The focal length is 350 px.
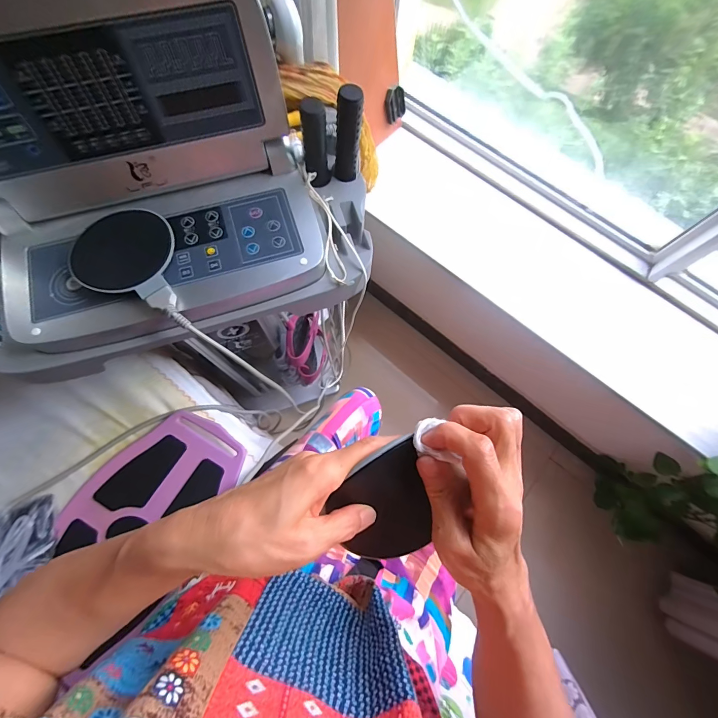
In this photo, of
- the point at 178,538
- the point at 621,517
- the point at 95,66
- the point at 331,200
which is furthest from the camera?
the point at 621,517

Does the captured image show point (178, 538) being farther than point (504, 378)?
No

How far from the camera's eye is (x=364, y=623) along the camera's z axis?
34.3 cm

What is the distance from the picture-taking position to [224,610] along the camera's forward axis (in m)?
0.28

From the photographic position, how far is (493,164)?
903mm

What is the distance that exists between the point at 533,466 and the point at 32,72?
1264mm

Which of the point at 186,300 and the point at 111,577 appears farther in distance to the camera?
the point at 186,300

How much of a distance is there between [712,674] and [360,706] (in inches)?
46.19

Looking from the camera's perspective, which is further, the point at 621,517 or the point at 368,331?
the point at 368,331

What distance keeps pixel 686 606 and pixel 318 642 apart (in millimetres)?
1132

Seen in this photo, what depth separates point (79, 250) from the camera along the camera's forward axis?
37.9 centimetres

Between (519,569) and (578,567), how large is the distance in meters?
1.05

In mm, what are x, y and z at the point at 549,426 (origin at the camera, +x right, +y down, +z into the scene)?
(576, 204, 1048)

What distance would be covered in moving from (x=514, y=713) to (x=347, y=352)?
0.89m

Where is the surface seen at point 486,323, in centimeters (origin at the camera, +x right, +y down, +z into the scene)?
(37.1, -10.3, 101.5)

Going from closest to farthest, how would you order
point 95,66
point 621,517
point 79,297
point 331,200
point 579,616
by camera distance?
1. point 95,66
2. point 79,297
3. point 331,200
4. point 621,517
5. point 579,616

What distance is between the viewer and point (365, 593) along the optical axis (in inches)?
14.57

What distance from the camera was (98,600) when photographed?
216 mm

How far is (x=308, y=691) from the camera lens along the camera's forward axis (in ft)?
0.86

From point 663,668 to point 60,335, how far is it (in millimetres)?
1488

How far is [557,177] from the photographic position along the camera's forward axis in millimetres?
1682

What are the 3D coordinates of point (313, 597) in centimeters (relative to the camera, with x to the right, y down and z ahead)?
(-4.5, 23.6, 34.4)

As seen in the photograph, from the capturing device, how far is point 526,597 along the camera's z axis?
0.766 ft
